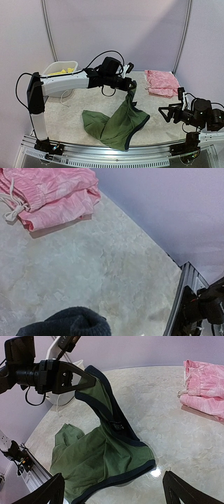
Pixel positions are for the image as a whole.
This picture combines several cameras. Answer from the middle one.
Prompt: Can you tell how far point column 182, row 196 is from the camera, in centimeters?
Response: 49.5 cm

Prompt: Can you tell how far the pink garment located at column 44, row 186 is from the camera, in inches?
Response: 13.5 in

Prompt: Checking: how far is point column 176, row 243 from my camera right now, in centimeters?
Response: 59.7 cm

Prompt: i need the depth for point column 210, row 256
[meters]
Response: 0.562 m

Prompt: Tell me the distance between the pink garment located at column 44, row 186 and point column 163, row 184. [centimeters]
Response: 35.7 cm

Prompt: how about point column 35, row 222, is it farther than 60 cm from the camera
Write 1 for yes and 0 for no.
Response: 0

